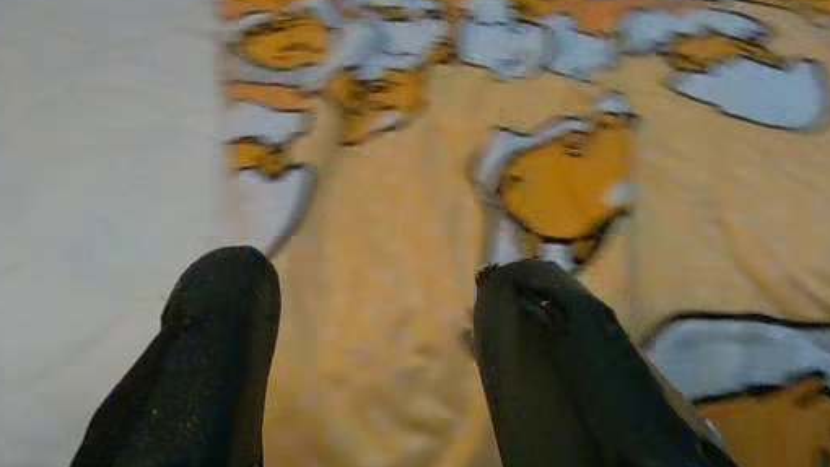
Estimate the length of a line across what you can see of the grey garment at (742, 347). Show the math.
Physical size ≈ 4.4 cm
Edge pixels: (742, 318), (742, 389)
Apparent size = 389 − 318 = 71 px
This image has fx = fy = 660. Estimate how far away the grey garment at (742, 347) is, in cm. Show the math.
Distance from the camera = focal length × physical size ÷ apparent size = 660 × 4.4 ÷ 71 = 40.9 cm
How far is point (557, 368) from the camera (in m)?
0.072
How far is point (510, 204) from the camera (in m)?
0.453
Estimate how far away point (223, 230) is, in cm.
51.4
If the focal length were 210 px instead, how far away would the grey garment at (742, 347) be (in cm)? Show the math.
Distance from the camera = focal length × physical size ÷ apparent size = 210 × 4.4 ÷ 71 = 13.0 cm
